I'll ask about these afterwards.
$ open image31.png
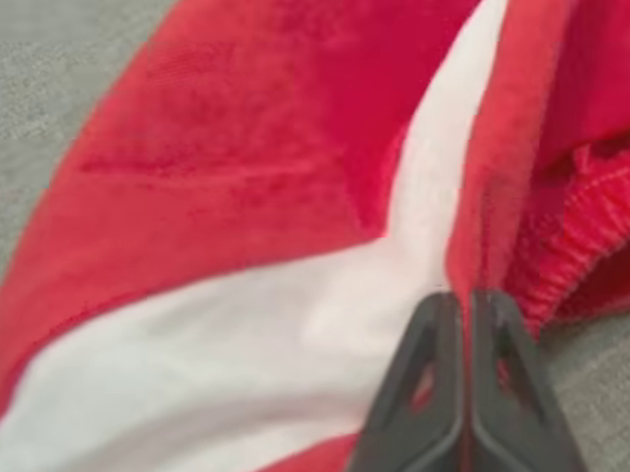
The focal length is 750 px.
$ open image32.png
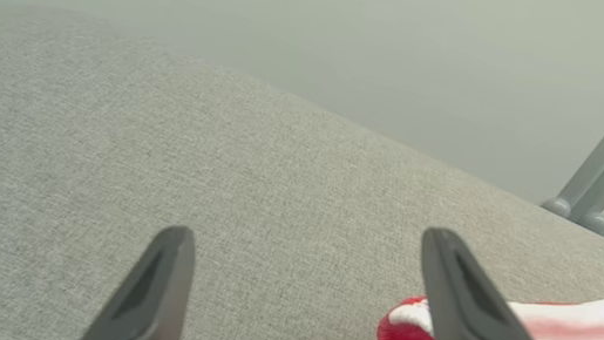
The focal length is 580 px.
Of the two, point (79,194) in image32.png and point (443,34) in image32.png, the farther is point (443,34) in image32.png.
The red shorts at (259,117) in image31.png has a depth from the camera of 4.5 in.
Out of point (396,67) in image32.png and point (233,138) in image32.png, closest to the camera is point (233,138) in image32.png.
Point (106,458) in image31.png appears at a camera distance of 3.7 in.
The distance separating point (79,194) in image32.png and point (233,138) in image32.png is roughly 4.2 in.
